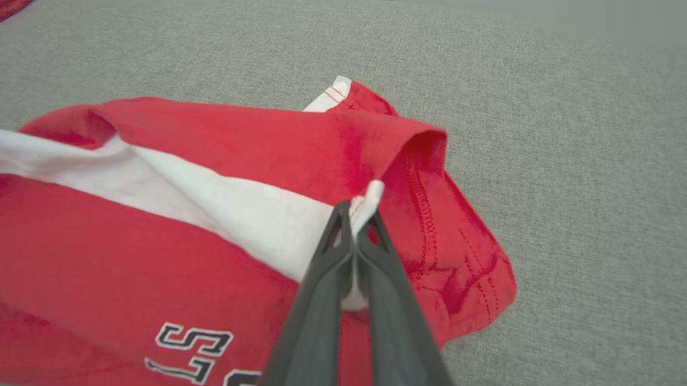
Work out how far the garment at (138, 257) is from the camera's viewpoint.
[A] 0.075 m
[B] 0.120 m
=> B
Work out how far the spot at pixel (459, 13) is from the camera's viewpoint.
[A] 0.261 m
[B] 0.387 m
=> A
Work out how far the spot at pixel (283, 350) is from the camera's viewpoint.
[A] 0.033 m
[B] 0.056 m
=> B
